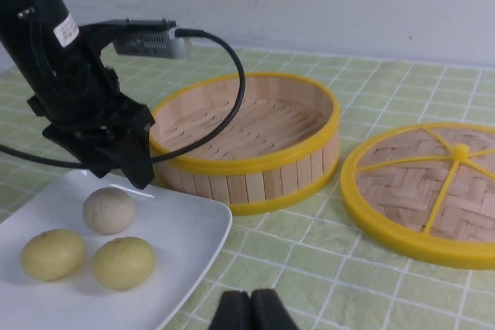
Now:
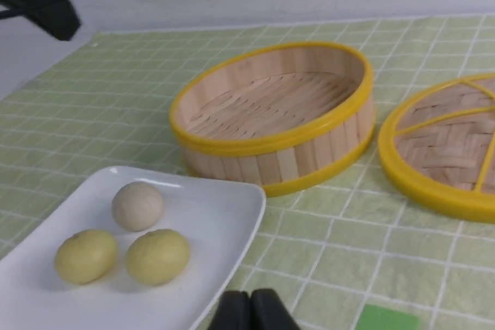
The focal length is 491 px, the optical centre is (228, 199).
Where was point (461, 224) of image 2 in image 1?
[409, 262]
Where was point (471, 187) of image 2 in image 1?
[420, 228]
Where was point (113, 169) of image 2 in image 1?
[86, 172]
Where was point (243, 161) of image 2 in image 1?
[215, 180]
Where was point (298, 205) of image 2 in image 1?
[262, 227]
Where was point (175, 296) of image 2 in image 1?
[137, 303]
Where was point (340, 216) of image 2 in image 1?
[301, 242]
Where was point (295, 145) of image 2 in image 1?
[264, 171]
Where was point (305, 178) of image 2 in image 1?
[271, 201]
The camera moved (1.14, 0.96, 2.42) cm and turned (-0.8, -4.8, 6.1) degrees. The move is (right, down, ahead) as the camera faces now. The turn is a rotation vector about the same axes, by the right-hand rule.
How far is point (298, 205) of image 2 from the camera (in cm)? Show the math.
Same point in image 1: (262, 227)
Lens distortion: small
With the camera's turn undone = (262, 227) rotated by (0.8, 4.8, -6.1) degrees = (306, 214)
Parallax in y = 214 - 205 = 9 px, too small to triangulate
Estimated depth ~ 47.6 cm
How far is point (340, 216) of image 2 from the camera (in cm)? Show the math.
Same point in image 1: (301, 242)
Lens distortion: small
With the camera's turn undone = (301, 242) rotated by (0.8, 4.8, -6.1) degrees = (347, 225)
Parallax in y = 225 - 216 = 9 px, too small to triangulate
Estimated depth ~ 44.8 cm
